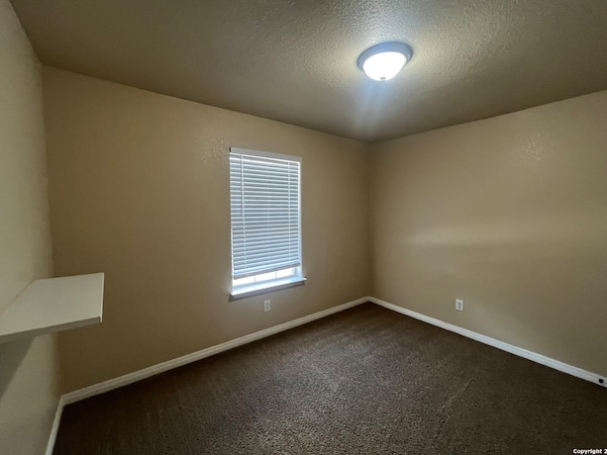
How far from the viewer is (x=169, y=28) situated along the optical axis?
4.39ft

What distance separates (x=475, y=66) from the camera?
1.69m

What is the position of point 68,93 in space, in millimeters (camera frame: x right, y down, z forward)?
(-1643, -941, 1775)

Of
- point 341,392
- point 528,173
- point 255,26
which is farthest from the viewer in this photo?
point 528,173

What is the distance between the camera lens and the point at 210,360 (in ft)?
7.89

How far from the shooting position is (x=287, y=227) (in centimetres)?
300

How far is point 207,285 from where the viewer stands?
244cm

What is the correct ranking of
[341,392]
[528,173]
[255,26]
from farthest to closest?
[528,173]
[341,392]
[255,26]

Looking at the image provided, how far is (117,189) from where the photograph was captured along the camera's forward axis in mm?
1981

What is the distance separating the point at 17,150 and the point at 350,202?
3118 mm

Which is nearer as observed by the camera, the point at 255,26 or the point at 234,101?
the point at 255,26

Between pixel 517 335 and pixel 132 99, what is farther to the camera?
pixel 517 335

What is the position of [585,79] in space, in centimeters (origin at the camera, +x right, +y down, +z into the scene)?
(202, -106, 183)

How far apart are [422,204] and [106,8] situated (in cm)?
324

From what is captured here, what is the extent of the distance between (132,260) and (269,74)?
179 centimetres

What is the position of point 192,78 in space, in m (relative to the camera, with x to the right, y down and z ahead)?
(-0.81, -1.09, 1.86)

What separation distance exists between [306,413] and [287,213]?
74.8 inches

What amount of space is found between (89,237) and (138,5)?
155cm

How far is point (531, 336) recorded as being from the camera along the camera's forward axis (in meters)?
2.43

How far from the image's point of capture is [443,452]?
149cm

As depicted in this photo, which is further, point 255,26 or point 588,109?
point 588,109

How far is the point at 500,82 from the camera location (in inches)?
74.4

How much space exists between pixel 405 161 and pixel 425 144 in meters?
0.31
